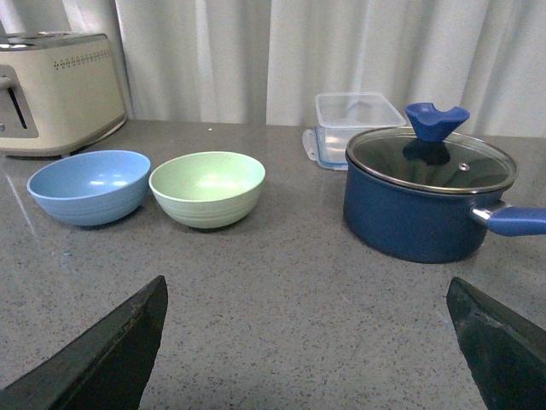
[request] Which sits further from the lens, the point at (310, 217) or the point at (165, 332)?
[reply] the point at (310, 217)
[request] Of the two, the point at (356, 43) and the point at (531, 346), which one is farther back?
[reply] the point at (356, 43)
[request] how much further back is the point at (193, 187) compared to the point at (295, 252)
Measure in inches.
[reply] 3.3 inches
